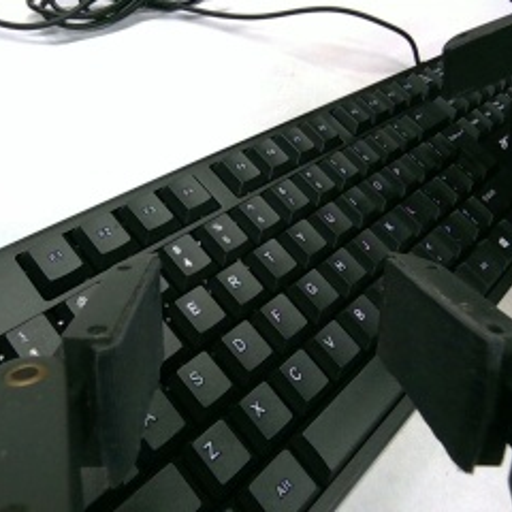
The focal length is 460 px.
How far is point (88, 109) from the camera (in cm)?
22.2
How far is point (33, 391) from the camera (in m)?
0.064
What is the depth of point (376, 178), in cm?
22.0
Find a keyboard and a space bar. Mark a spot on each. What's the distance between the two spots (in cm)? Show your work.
Keyboard: at (387, 173), depth ≈ 22.4 cm
Space bar: at (336, 432), depth ≈ 14.8 cm
Difference in the image plane ≈ 10.5 cm
Depth difference = 22.4 − 14.8 = 7.6 cm
Total distance = √(difference in the image plane² + depth difference²) = √(10.5² + 7.6²) = 13.0 cm
